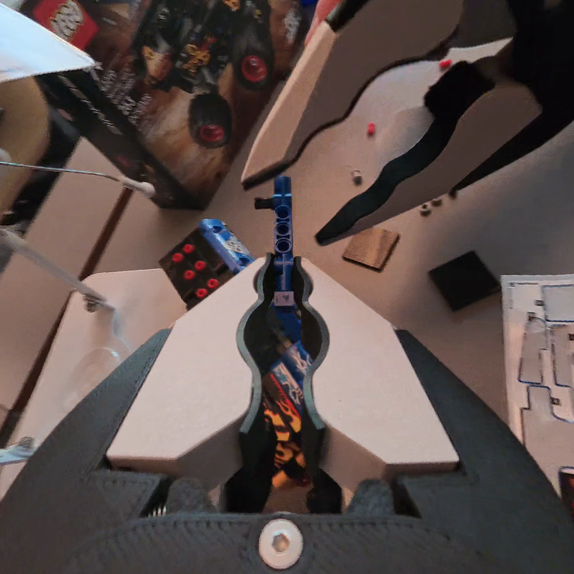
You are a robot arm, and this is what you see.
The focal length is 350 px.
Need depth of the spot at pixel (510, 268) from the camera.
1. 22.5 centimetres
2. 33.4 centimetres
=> 1. 22.5 centimetres
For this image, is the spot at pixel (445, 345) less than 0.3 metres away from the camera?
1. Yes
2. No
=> 1. Yes
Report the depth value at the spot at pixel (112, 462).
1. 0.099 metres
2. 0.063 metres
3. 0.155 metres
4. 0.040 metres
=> 2. 0.063 metres
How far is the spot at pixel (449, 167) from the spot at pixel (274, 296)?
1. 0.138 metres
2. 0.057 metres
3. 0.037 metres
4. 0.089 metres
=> 4. 0.089 metres
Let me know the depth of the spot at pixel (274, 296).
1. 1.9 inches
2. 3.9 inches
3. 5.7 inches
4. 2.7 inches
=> 3. 5.7 inches
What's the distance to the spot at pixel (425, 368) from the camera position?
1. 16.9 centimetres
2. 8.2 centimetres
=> 2. 8.2 centimetres
